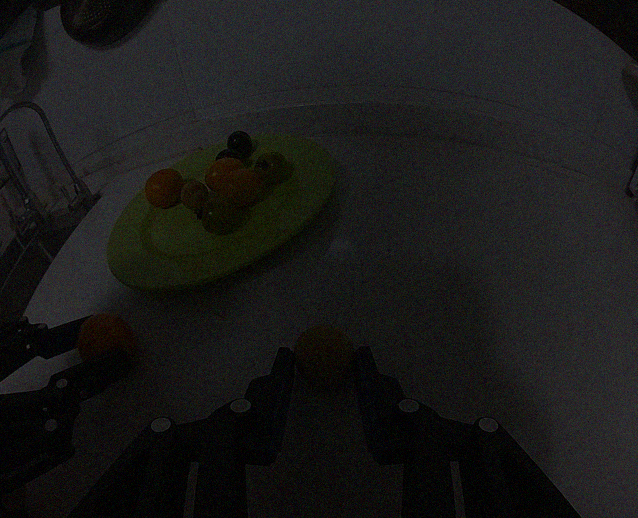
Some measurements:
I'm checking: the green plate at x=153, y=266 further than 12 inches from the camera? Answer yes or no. no
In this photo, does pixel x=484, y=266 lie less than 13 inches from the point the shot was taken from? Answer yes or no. yes
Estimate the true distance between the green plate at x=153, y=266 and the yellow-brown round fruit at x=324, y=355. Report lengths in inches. 5.7
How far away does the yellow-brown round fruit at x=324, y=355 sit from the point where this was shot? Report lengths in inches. 4.1
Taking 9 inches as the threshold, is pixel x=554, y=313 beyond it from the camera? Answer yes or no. no
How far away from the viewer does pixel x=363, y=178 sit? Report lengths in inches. 9.1
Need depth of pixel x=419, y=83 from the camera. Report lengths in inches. 9.8
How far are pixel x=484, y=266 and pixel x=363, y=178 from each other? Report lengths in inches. 5.1
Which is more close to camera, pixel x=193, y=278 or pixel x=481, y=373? pixel x=481, y=373
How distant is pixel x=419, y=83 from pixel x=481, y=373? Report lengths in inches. 11.8
